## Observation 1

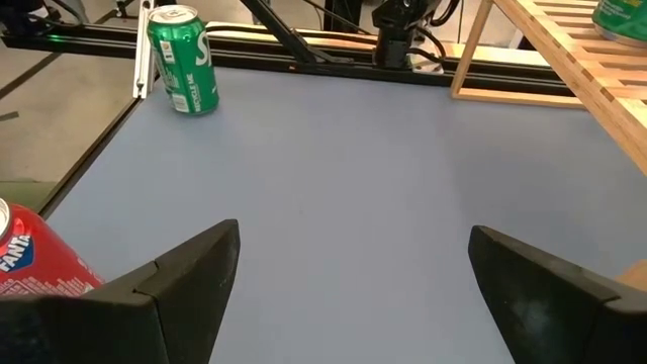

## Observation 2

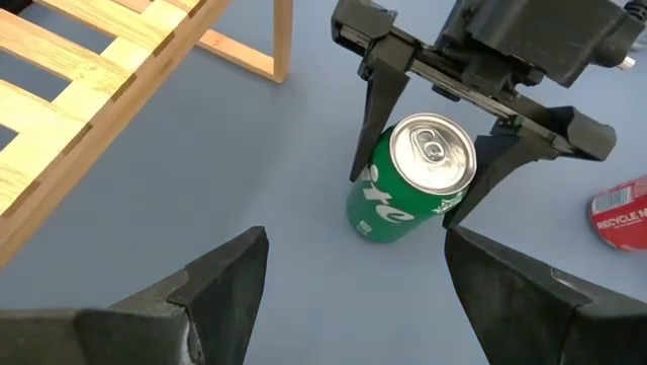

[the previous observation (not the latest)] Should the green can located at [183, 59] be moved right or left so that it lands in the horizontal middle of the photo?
Right.
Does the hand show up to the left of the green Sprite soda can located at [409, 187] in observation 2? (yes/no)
Yes.
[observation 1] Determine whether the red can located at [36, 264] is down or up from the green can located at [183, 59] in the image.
Down.
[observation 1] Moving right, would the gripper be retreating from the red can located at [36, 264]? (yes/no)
Yes.
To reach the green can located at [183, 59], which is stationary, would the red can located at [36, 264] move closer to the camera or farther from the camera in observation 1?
Farther.
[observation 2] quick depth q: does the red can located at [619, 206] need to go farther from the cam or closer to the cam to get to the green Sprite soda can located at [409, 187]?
Closer.
